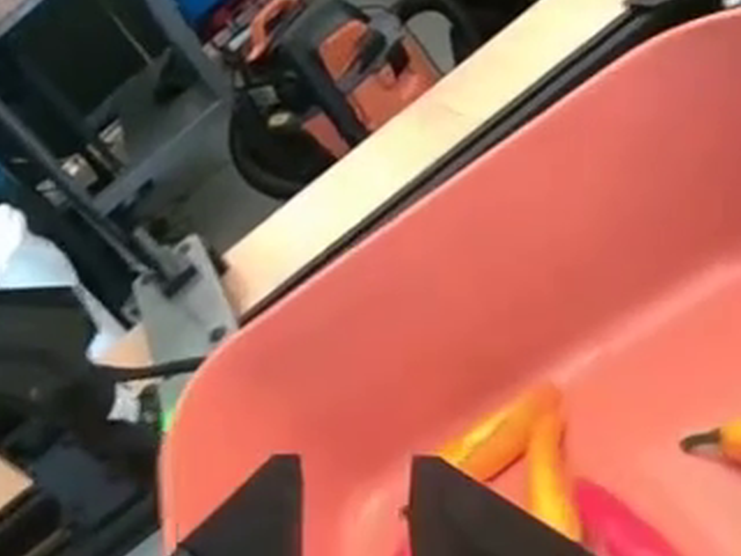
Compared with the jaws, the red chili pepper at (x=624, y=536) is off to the right.
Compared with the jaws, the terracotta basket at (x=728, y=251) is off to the right.
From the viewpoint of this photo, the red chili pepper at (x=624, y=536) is nineteen centimetres away.
